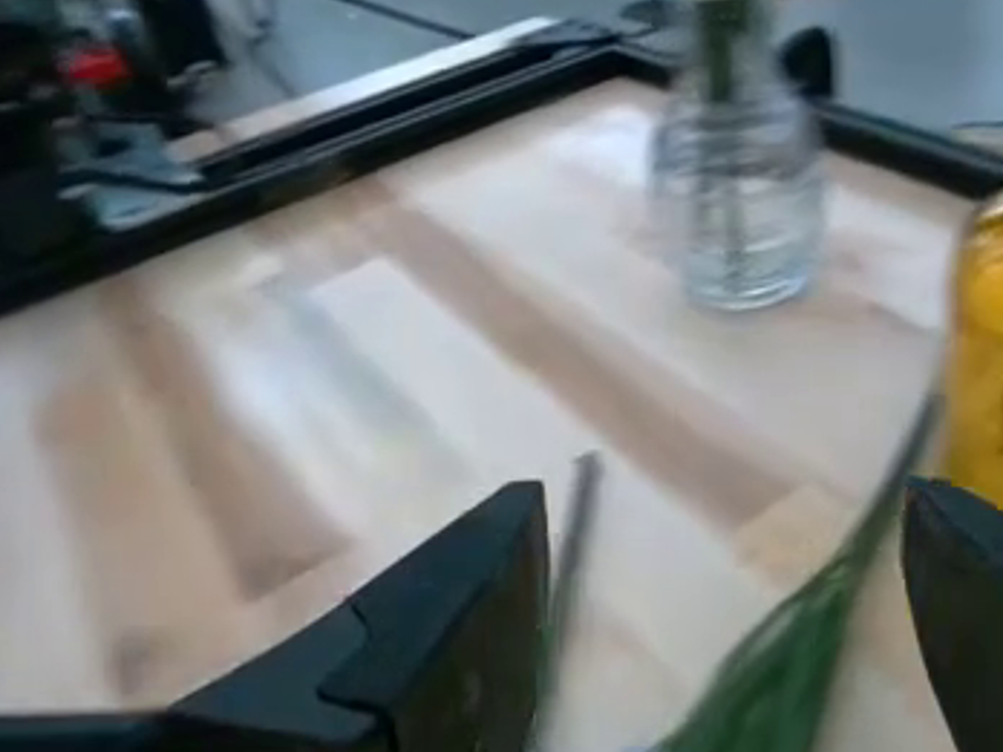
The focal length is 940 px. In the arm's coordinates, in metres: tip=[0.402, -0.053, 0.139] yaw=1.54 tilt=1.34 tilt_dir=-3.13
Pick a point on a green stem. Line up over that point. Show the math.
Green stem: pixel (785, 664)
Going straight down, the gripper lands: below the image
Error right in the image ~ 0.006 m
Error up in the image ~ 0.088 m
Image right, in the arm's axes = (cos(yaw), sin(yaw)) = (cos(1.54), sin(1.54)) = (0.031, 1.000)
Image up, in the arm's axes = (-sin(yaw), cos(yaw)) = (-1.000, 0.031)
Move = error right * image right + error up * image up = 0.006 * (0.031, 1.000) + 0.088 * (-1.000, 0.031) = (-0.088, 0.009) m
Target = tip + move = (0.402, -0.053) + (-0.088, 0.009) = (0.314, -0.044) m
Length of the move = sqrt((-0.088)**2 + 0.009**2) = 0.088 m
Lined up to begin with (within 0.02 m)? 0.088 >= 0.02, so no
